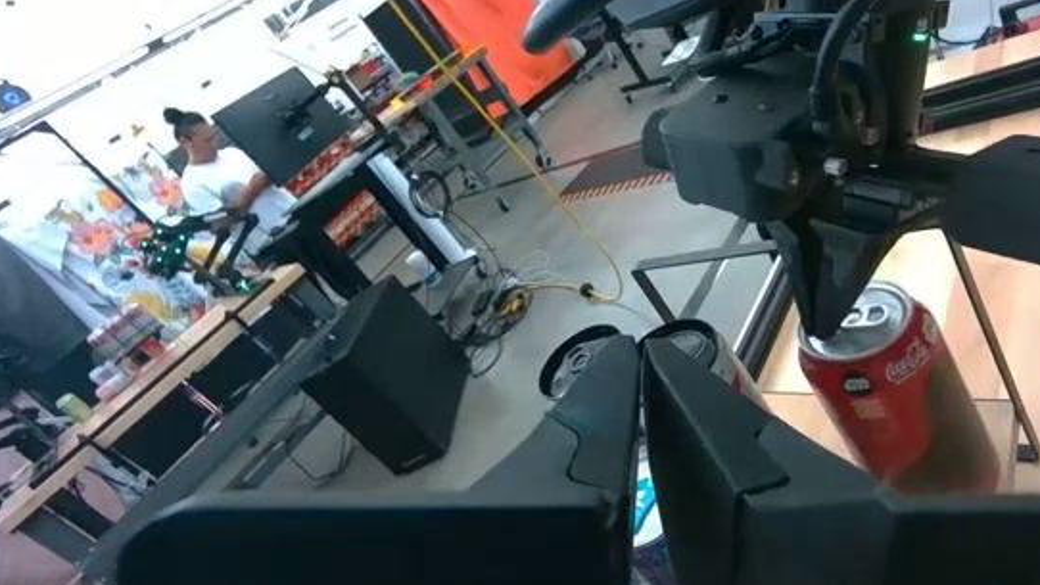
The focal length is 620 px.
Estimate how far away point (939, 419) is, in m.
0.287
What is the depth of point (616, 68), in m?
5.803
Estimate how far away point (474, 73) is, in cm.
480.9
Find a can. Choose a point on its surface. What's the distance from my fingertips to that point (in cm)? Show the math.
Where the fingertips would meet: pixel (640, 364), depth ≈ 11.0 cm
Can: pixel (881, 373), depth ≈ 27.6 cm
Forward = object depth - fingertip depth = 27.6 - 11.0 = 16.6 cm
Right of the fingertips ≈ 12.3 cm
Down from the fingertips ≈ 3.3 cm
Straight-line distance = √(forward² + right² + down²) = √(16.6² + 12.3² + 3.3²) = 20.9 cm
